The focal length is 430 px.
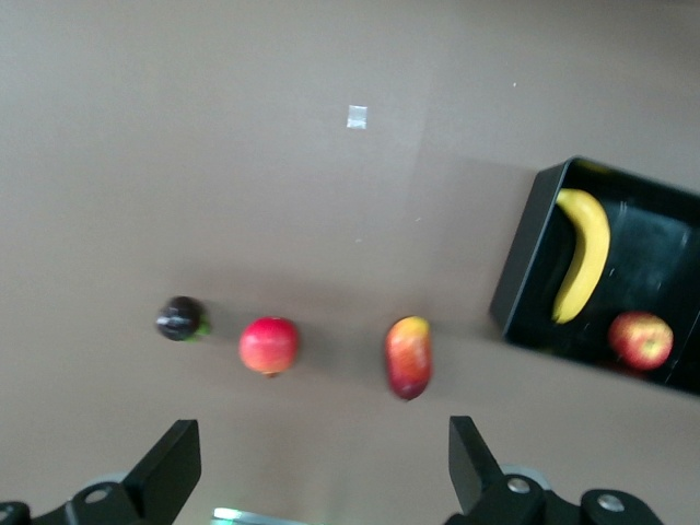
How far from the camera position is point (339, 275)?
2.016 feet

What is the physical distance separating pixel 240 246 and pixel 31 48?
1.241 ft

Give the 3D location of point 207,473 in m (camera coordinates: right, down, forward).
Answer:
(-0.236, 0.332, 0.679)

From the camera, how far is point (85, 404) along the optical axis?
65.9 cm

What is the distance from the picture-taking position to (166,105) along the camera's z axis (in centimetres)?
57.4

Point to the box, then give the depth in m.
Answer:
(523, 263), 0.531 m

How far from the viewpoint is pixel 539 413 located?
2.137 feet

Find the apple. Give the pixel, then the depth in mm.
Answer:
(641, 339), 562 mm

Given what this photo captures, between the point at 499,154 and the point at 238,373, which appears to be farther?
the point at 238,373

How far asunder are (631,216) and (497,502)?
2.052 feet

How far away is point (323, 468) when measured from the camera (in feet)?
2.211

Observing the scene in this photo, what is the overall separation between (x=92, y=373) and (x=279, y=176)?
422 millimetres

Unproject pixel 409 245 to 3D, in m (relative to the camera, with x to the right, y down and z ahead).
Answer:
(0.080, -0.031, 0.605)

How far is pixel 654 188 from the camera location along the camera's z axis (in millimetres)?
509

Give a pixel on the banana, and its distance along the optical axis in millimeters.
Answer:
(583, 254), 573 millimeters

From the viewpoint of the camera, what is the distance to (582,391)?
0.644 meters

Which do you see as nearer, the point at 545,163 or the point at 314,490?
the point at 545,163

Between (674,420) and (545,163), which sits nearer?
(545,163)

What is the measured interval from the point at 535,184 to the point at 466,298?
184 mm

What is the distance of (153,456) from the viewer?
4.83 inches
